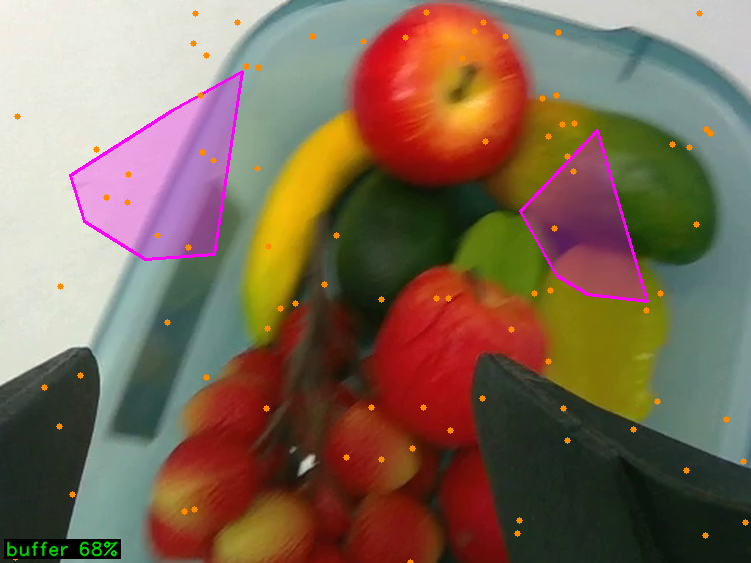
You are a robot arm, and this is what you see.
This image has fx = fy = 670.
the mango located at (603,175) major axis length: 3 in
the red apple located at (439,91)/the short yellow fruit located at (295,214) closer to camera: the red apple
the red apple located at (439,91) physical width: 3 in
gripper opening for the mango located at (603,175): 2 in
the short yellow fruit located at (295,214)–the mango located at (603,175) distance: 6 in
